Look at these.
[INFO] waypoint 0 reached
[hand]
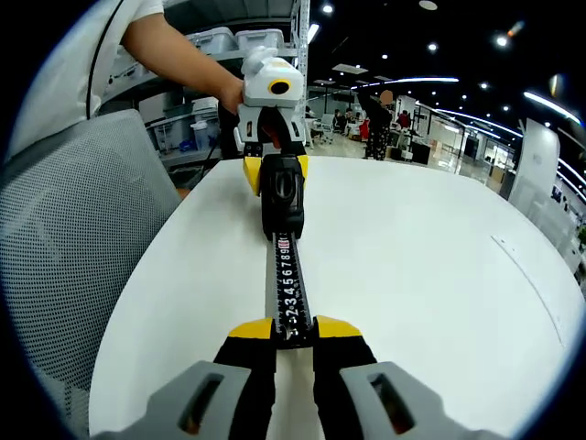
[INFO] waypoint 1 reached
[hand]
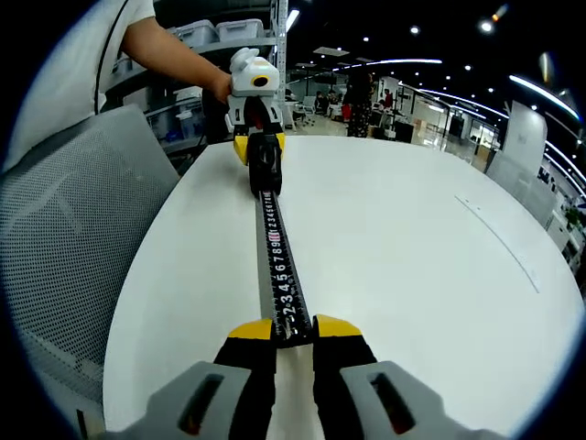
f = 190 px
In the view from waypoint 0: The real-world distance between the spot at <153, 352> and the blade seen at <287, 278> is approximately 128 mm.
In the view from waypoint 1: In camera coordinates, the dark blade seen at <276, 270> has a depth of 153 mm.
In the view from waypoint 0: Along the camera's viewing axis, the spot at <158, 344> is 100 mm out.
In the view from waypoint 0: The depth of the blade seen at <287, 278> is 147 mm.
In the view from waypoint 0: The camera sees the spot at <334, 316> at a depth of 139 mm.
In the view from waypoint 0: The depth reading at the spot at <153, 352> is 93 mm.
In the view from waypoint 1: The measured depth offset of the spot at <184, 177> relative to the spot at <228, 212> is 97 mm.
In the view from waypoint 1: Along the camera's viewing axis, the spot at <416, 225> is 233 mm out.
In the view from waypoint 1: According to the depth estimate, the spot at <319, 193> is 291 mm from the camera.
